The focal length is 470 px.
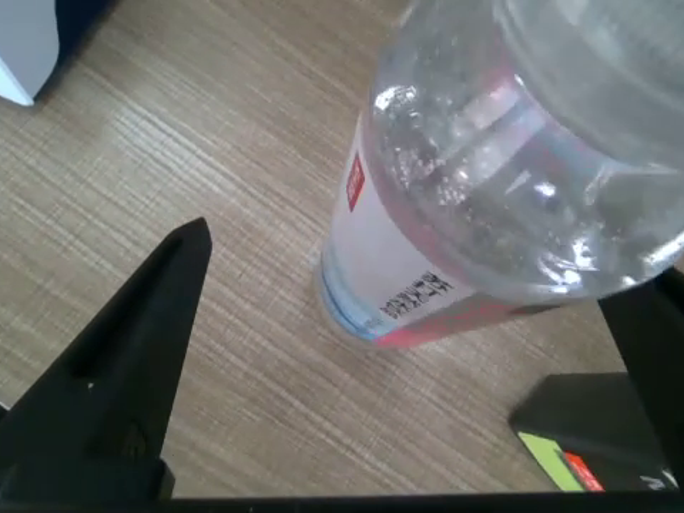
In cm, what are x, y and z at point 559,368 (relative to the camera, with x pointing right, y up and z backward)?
(10.8, -5.6, -22.8)

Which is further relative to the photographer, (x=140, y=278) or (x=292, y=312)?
(x=292, y=312)

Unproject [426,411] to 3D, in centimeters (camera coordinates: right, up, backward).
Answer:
(3.9, -7.2, -21.5)

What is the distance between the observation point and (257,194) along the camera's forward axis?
0.750 feet

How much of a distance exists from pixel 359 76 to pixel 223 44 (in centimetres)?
7.4

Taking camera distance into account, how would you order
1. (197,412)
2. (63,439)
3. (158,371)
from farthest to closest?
1. (197,412)
2. (158,371)
3. (63,439)

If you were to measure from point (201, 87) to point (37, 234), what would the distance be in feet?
0.340

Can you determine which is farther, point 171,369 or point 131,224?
point 131,224

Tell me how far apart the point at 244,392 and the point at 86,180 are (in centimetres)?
12.3

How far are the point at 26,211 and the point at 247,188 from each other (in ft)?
0.322

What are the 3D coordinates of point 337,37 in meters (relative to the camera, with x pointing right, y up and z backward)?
(-0.003, 0.121, -0.255)

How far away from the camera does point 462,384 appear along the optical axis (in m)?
0.220

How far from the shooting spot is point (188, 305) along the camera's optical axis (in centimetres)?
10.9

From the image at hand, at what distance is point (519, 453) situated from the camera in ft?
0.708

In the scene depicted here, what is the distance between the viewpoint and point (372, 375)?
0.706ft

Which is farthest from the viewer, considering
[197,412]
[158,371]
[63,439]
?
[197,412]

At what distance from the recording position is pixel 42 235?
209 mm

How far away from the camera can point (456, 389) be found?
8.62 inches

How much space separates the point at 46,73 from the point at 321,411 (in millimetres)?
200

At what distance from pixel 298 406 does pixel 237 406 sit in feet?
0.087

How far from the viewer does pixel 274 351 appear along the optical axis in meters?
0.212

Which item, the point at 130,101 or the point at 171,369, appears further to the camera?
the point at 130,101

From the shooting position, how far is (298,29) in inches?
9.97
